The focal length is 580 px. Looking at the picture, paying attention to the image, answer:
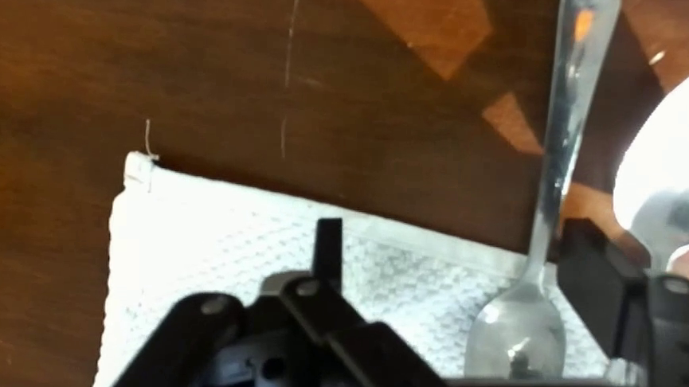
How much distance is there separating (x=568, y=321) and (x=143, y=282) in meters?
0.140

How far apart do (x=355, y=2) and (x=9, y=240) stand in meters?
0.151

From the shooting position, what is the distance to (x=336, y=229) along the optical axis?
0.151 m

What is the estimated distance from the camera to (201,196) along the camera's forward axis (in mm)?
180

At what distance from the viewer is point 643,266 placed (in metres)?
0.170

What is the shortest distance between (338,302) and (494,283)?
77mm

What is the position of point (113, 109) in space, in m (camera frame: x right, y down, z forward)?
(-0.070, -0.026, 0.178)

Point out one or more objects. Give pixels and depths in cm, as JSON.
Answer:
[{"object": "white cloth", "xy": [193, 228], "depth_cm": 18.7}, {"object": "silvery spoon", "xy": [562, 150], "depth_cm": 15.8}]

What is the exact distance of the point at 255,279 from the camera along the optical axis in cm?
19.4

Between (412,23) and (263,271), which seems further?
(263,271)

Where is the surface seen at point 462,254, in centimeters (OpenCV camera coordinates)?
(3.6, 1.8, 17.7)

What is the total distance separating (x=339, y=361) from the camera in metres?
0.092

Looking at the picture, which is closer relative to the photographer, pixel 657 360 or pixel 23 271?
pixel 657 360

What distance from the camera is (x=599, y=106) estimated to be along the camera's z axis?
6.00 inches

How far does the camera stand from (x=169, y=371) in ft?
0.317

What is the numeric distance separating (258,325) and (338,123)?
0.229 ft

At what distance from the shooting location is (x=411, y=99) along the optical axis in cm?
16.0

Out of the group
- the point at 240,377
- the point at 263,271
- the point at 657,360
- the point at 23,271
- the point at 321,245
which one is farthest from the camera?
the point at 23,271
